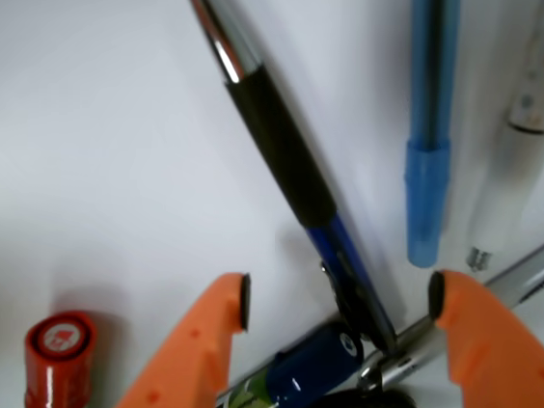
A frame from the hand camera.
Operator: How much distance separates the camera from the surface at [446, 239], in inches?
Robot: 4.0 in or so.
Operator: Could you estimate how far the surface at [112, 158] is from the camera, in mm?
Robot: I'd estimate 74 mm.
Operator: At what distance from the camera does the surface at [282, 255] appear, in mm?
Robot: About 98 mm from the camera.
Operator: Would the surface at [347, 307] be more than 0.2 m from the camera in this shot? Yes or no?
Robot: no
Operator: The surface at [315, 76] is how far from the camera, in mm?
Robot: 69 mm, roughly.
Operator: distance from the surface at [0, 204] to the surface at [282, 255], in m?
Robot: Roughly 0.070 m.
